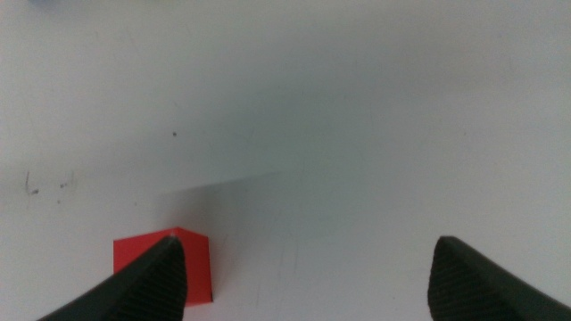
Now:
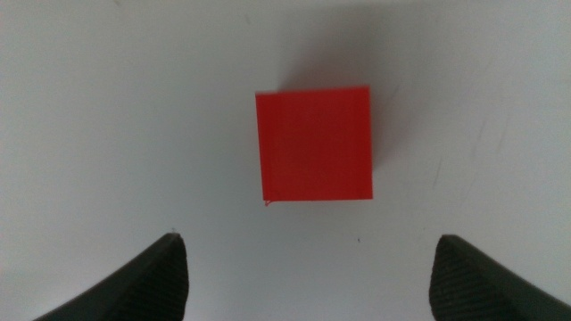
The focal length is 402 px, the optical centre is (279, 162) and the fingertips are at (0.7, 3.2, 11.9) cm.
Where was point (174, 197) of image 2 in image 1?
out of view
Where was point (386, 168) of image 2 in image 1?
[224, 295]
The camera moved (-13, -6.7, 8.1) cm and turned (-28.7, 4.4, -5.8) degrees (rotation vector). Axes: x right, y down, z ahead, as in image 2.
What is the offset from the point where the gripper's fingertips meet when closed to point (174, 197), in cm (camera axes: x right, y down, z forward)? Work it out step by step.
In image 1: out of view, so can't triangulate
Estimated depth ≈ 24.3 cm
Right of the camera = (x - centre x) × depth / focal length = (174 - 279) × 24.3 / 402 = -6.3 cm
Down from the camera = (y - centre y) × depth / focal length = (197 - 162) × 24.3 / 402 = 2.1 cm
Offset = (right, down, depth) - fingertips = (-6.3, 2.1, 24.3) - (0.7, 3.2, 11.9) = (-7.0, -1.1, 12.4) cm
Between the fingers? no
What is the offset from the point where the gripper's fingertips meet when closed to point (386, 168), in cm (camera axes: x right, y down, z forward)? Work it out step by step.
In image 1: (224, 295)
Lens distortion: small
Corrected for the turn = (224, 295) rotated by (28.7, -4.4, 5.8) degrees = (191, 81)
Parallax in x = 191 - 386 = -195 px
Pixels from centre = 191 - 279 = -88 px
Depth = (focal length × move right - pixels from centre × move ahead) / parallax = (402 × (-13) - (-88) × 8.1) / (-195) = (-5226 - (-712.8)) / (-195) = -4513.2 / (-195) = 23.1 cm
Right of the camera = (x - centre x) × depth / focal length = (386 - 279) × 23.1 / 402 = 6.1 cm
Down from the camera = (y - centre y) × depth / focal length = (168 - 162) × 23.1 / 402 = 0.3 cm
Offset = (right, down, depth) - fingertips = (6.1, 0.3, 23.1) - (0.7, 3.2, 11.9) = (5.4, -2.9, 11.2) cm
Between the fingers? no
